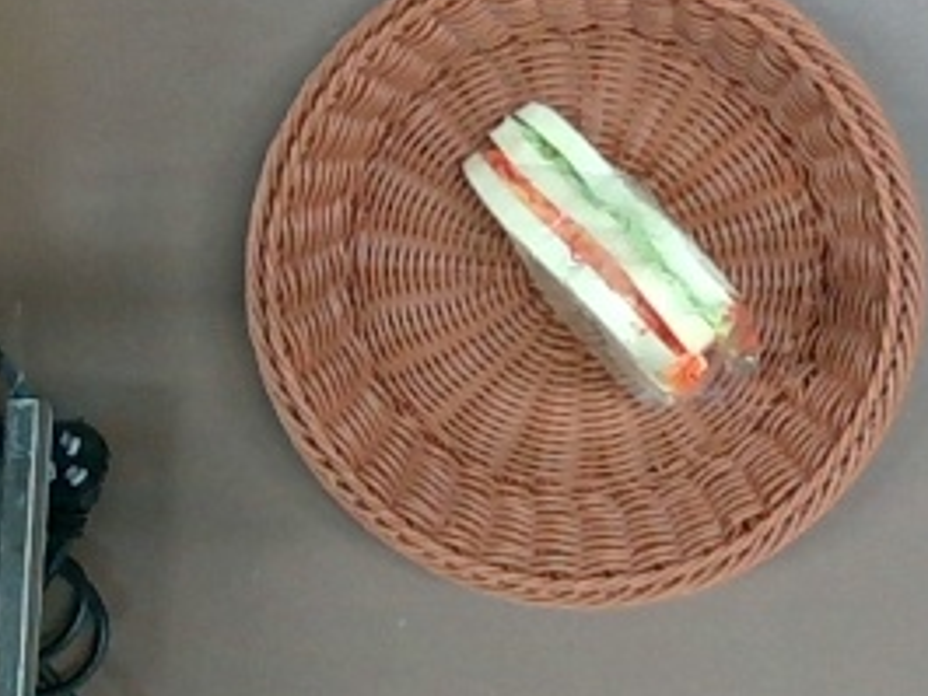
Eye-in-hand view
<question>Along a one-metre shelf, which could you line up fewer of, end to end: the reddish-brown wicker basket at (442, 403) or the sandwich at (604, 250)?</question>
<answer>the reddish-brown wicker basket</answer>
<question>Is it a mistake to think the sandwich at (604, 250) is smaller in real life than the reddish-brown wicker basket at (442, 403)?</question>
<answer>no</answer>
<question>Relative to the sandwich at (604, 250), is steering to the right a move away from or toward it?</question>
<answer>toward</answer>
